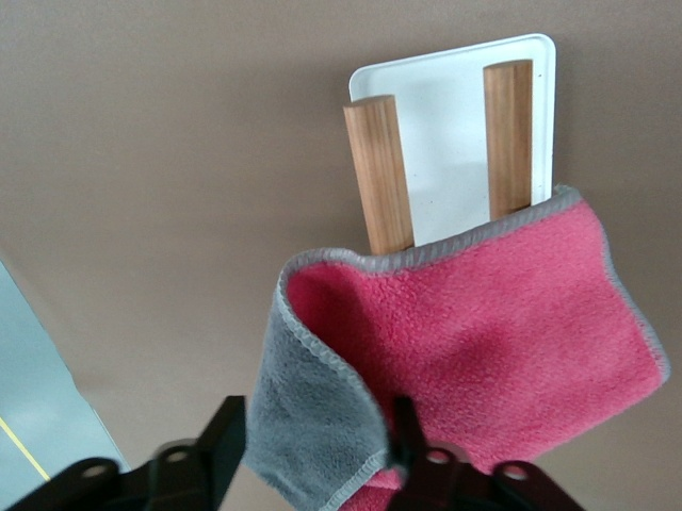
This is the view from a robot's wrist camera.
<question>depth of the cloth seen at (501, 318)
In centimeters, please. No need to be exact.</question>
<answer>The cloth seen at (501, 318) sits about 14 cm away.</answer>
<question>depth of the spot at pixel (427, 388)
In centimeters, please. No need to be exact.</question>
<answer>The spot at pixel (427, 388) sits about 14 cm away.</answer>
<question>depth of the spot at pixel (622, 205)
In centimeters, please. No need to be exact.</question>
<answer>The spot at pixel (622, 205) sits about 23 cm away.</answer>
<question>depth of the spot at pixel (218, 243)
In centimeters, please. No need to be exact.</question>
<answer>The spot at pixel (218, 243) sits about 32 cm away.</answer>
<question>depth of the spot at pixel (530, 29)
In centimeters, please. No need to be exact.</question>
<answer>The spot at pixel (530, 29) sits about 20 cm away.</answer>
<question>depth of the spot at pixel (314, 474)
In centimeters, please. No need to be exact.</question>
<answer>The spot at pixel (314, 474) sits about 17 cm away.</answer>
